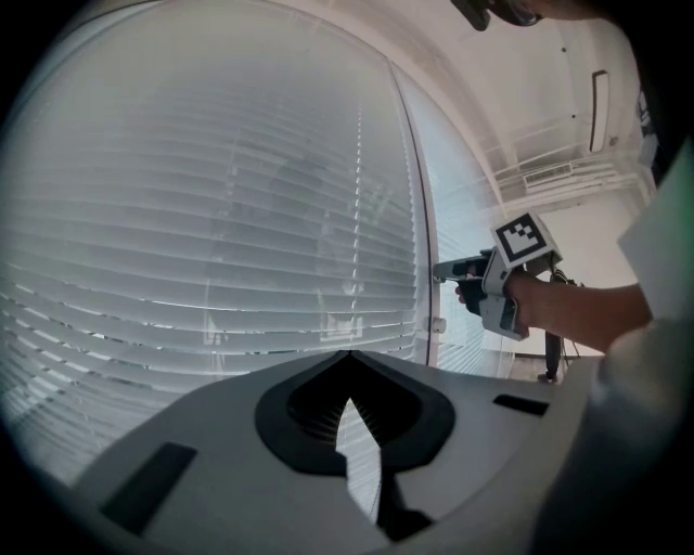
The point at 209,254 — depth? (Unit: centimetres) 12.5 cm
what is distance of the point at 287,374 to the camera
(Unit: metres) 0.072 m
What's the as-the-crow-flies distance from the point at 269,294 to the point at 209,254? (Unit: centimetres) 7.0 cm
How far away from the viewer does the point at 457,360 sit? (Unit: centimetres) 38.1 cm
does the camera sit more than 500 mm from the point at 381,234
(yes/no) No
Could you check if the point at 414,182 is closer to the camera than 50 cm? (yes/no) Yes
